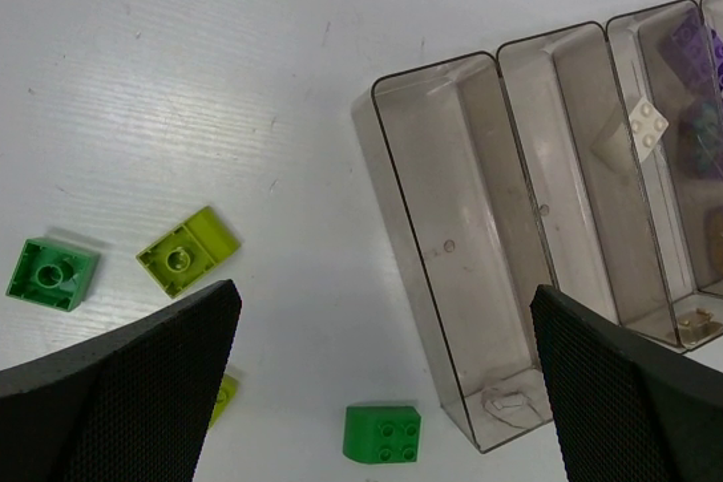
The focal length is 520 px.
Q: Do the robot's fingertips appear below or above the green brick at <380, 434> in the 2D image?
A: above
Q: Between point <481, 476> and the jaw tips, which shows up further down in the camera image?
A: point <481, 476>
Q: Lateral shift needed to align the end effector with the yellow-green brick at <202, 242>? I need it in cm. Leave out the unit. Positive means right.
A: -11.1
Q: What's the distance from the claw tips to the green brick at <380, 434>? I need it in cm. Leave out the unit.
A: 21.7
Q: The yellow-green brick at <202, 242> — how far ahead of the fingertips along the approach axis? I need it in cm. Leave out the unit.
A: 10.1
